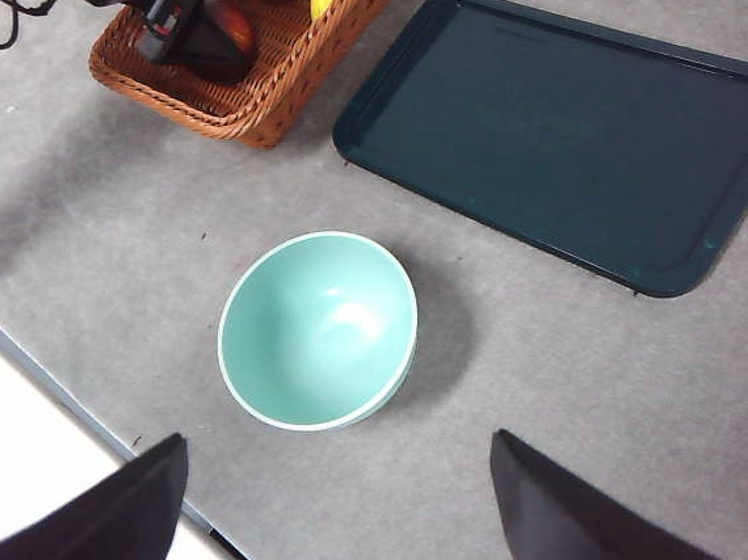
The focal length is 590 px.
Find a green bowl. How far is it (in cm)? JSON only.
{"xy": [320, 318], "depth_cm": 39.7}
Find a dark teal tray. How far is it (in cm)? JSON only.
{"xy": [592, 140], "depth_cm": 37.9}
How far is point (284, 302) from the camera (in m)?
0.395
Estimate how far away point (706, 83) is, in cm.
36.9
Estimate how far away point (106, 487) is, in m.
0.097
